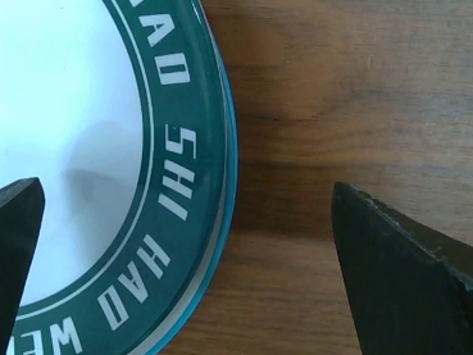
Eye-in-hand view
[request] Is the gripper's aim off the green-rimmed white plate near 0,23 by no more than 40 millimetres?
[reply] Nope.
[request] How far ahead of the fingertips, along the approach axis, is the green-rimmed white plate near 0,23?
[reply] About 4.4 centimetres.
